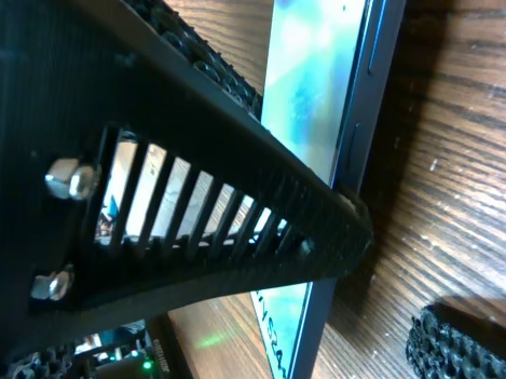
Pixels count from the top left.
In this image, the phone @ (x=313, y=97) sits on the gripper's right.
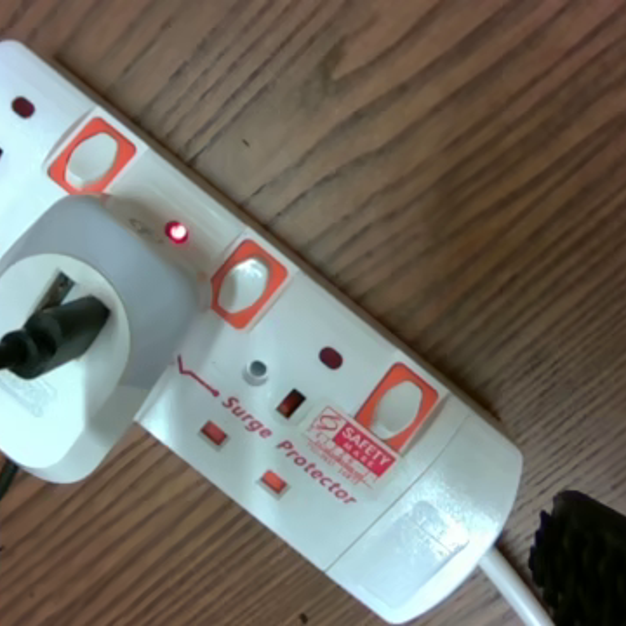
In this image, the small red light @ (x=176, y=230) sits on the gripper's left.
